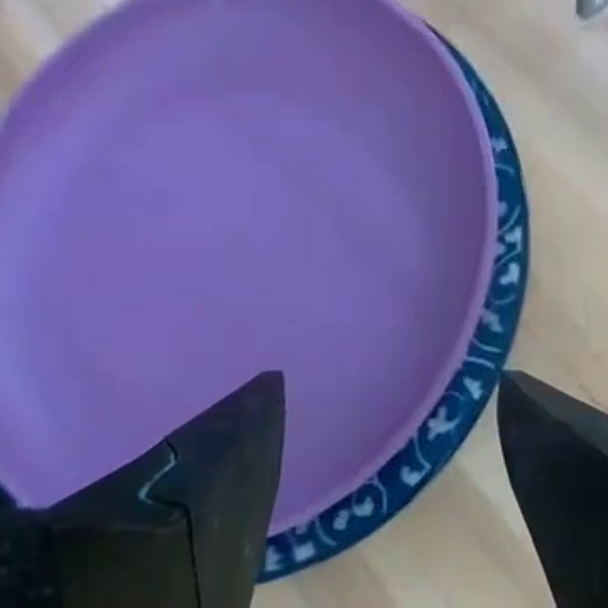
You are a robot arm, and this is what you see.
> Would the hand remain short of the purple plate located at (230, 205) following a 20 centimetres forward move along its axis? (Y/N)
N.
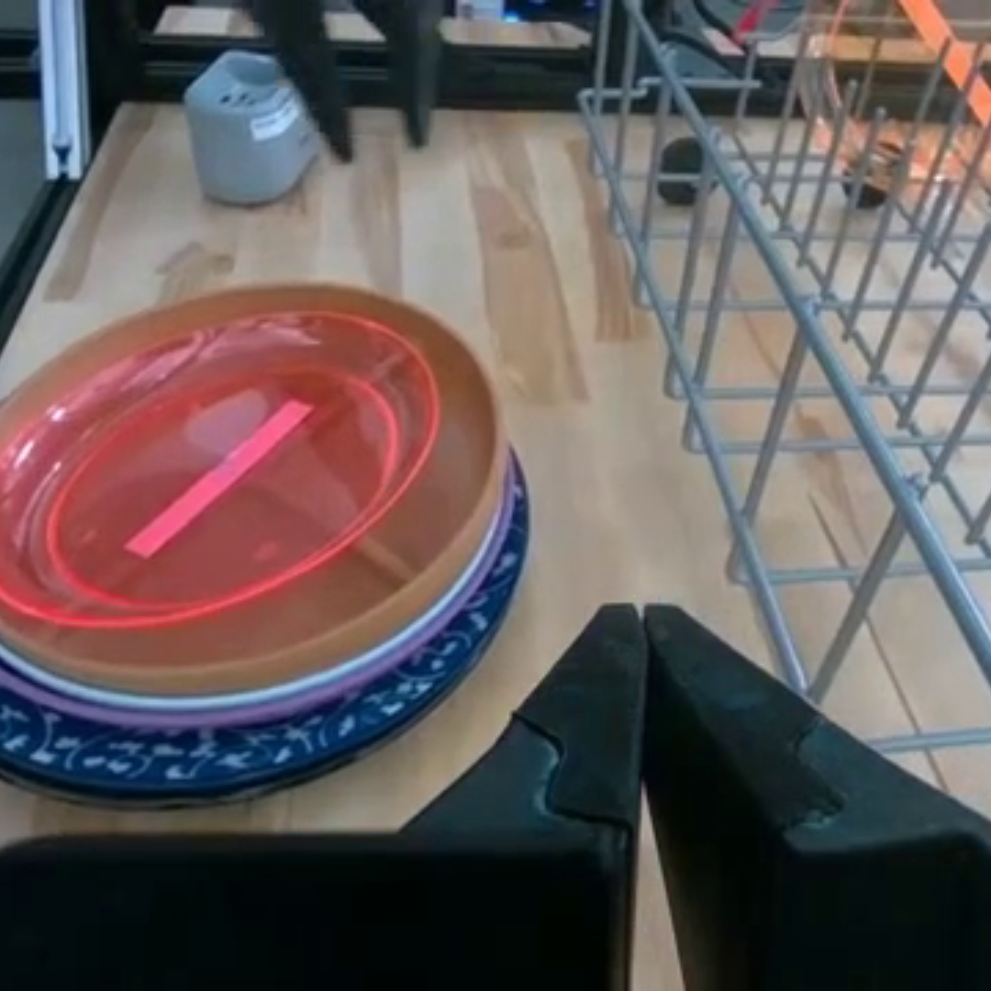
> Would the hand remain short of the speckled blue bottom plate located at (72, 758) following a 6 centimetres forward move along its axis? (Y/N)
Y.
